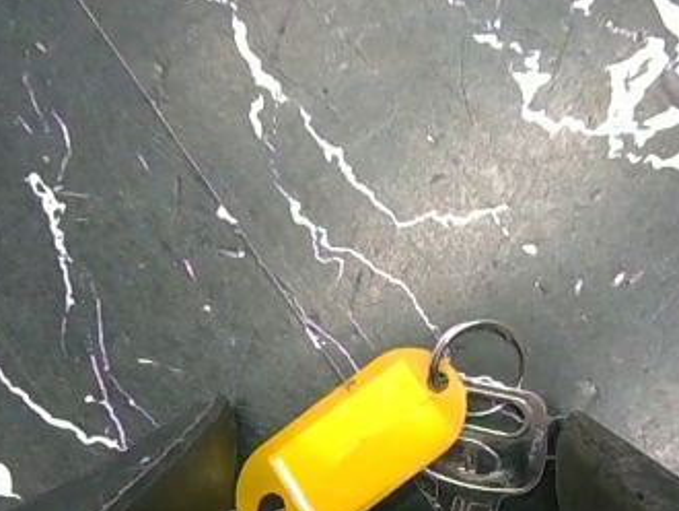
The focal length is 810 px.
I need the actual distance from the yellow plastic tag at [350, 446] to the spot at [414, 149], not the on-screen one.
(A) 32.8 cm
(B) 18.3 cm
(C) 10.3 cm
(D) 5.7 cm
D
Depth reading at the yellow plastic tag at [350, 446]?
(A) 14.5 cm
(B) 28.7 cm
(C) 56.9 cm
A
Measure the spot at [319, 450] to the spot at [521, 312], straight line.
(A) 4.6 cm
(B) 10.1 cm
A
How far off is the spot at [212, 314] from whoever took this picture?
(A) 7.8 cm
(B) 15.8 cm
B
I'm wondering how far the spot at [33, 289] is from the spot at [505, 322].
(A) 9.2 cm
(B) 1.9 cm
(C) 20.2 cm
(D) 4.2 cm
A
